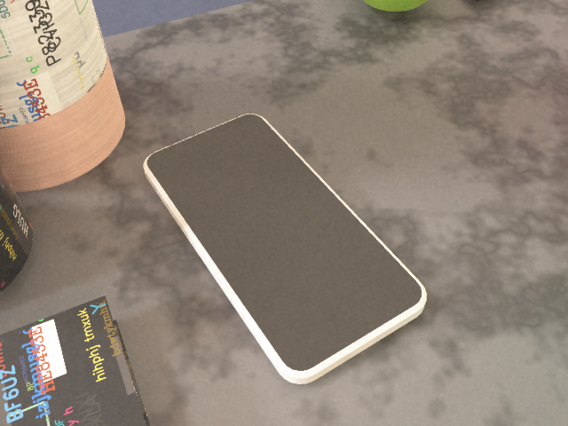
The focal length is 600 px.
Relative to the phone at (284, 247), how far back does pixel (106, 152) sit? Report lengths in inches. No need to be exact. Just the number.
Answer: 2
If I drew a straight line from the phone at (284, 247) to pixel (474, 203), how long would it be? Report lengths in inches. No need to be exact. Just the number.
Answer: 4
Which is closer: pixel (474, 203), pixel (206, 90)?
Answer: pixel (474, 203)
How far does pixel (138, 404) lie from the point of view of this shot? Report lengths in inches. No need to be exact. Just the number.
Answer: 8
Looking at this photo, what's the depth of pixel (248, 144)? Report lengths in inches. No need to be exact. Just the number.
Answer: 12
